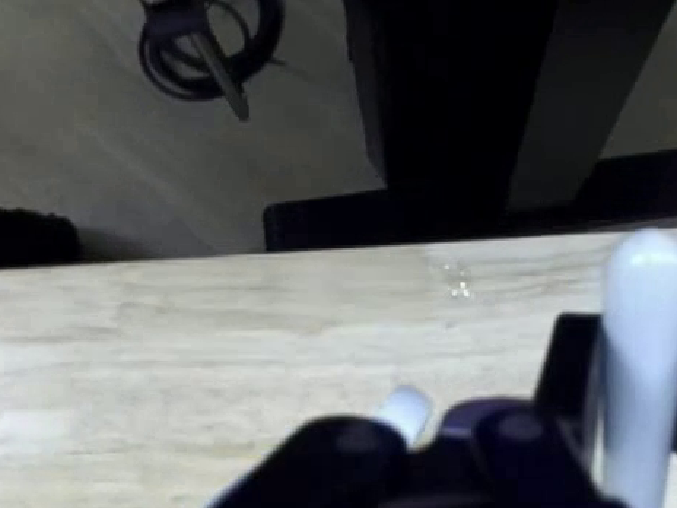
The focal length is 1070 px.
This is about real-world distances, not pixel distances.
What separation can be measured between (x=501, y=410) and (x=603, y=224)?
1093 mm

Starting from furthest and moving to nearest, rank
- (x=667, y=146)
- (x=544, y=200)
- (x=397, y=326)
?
(x=667, y=146)
(x=544, y=200)
(x=397, y=326)

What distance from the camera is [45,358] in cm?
51.1

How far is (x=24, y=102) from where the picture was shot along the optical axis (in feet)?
4.264

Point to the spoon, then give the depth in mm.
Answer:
(647, 380), 162 mm

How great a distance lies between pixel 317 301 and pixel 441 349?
0.063 m

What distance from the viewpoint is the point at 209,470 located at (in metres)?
0.493

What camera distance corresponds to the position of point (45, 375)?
50.9 cm

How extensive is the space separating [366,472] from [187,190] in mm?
1158

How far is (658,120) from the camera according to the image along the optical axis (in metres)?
1.231

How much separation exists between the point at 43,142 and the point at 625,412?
1.195 m

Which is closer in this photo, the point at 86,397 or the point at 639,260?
the point at 639,260

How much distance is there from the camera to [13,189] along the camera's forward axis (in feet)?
4.185

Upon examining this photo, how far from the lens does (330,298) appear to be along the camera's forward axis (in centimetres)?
50.7

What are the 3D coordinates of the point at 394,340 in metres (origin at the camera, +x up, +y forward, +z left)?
(-0.041, 0.500, -0.027)

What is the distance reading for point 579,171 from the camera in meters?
1.023

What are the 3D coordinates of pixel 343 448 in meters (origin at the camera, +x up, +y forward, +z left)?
(-0.022, 0.122, -0.001)

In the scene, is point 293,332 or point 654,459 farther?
point 293,332
